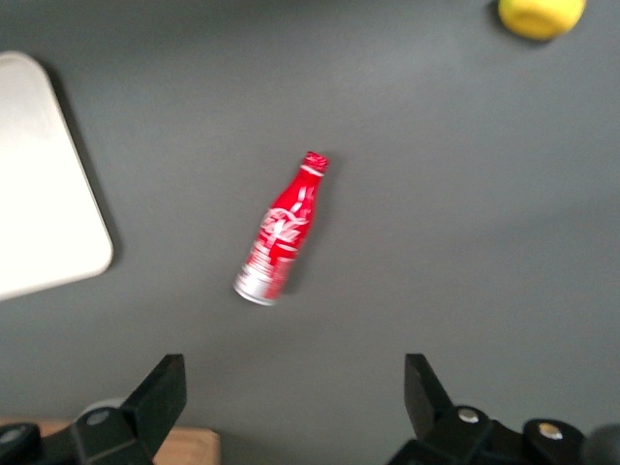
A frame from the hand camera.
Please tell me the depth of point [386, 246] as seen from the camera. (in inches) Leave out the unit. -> 18.7
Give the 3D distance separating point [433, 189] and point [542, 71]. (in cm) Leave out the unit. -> 18.3
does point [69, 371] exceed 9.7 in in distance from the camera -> Yes.
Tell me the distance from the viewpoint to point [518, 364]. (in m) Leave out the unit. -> 0.508
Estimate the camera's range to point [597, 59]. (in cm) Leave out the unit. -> 43.1
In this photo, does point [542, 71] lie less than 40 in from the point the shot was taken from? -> Yes.
